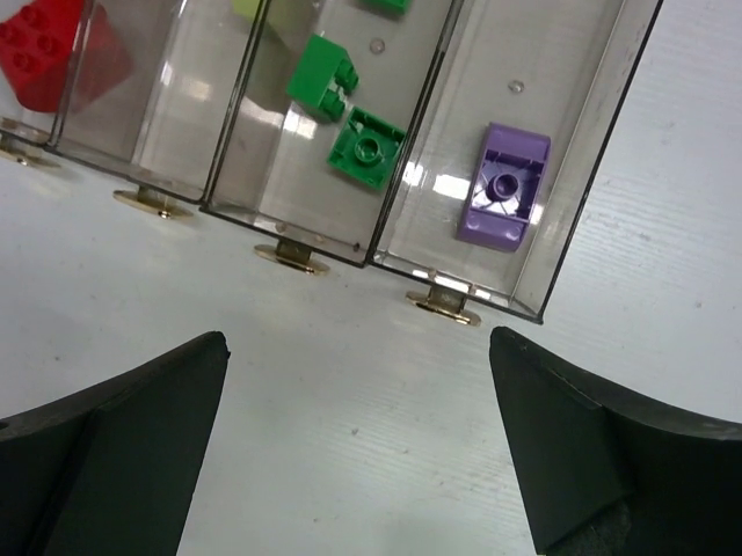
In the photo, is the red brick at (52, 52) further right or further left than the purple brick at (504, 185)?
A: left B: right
A

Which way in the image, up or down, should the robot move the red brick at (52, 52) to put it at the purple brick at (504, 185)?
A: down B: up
A

